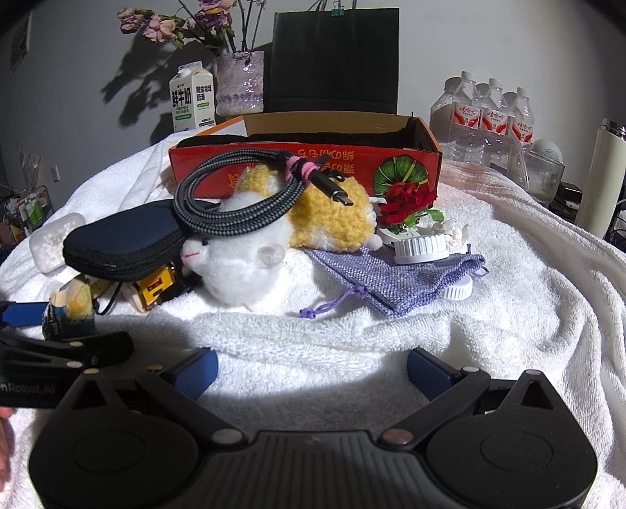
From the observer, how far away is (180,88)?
1.519 feet

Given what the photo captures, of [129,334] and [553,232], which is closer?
[129,334]

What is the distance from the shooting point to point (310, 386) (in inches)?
5.31

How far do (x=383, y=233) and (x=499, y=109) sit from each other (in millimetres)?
492

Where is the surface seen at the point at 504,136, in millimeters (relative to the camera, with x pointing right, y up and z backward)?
(384, 294, -442)

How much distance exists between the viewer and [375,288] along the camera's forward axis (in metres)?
0.161

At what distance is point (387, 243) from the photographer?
0.225 m

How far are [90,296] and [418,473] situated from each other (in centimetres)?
20.2

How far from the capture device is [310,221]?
189 millimetres

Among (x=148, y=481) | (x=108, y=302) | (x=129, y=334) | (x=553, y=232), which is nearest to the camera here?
(x=148, y=481)

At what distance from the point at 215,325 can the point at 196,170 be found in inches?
4.47

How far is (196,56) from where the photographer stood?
21.89 inches

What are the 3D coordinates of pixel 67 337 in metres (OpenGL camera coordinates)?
(-0.158, -0.035, -0.134)

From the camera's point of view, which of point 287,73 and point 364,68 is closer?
point 364,68

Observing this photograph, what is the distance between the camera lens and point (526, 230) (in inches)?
9.31

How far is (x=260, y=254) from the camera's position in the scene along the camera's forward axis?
0.507 feet

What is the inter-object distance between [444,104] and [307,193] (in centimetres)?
51.9

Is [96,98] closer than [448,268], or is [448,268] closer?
[448,268]

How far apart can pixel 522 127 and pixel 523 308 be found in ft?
1.626

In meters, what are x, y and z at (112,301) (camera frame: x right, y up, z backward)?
(-0.139, -0.013, -0.165)

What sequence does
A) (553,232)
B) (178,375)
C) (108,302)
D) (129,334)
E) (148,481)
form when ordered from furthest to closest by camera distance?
(553,232)
(108,302)
(129,334)
(178,375)
(148,481)

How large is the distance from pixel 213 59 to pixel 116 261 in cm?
73.1

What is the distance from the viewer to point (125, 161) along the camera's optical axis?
0.373 m
